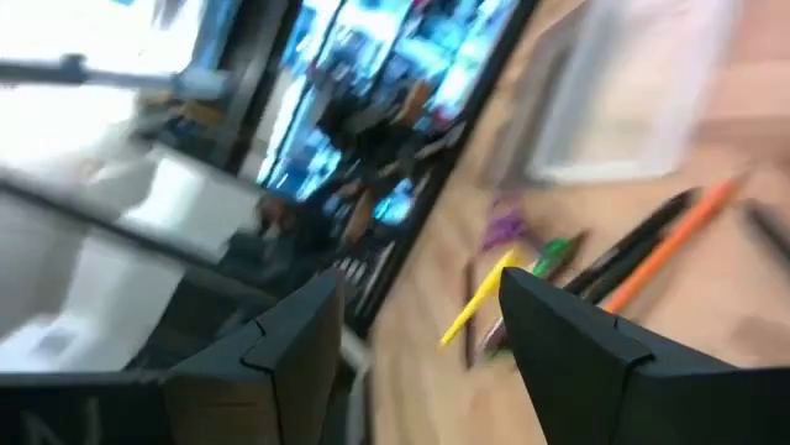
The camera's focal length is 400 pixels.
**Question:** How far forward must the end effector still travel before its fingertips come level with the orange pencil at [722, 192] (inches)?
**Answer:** 5.0in ahead.

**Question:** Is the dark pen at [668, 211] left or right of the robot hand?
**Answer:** Right for the dark pen at [668, 211].

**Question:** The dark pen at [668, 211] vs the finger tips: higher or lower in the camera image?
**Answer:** In the camera image, the dark pen at [668, 211] appears higher than the finger tips.

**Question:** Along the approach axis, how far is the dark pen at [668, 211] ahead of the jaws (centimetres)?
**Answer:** 14.6cm more.

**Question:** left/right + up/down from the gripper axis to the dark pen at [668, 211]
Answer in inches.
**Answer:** The sideways and vertical offset from the gripper's axis to the dark pen at [668, 211] is 6.5in to the right and 1.1in down.

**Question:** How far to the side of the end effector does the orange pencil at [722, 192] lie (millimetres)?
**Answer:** For the orange pencil at [722, 192]: 180mm to the right.

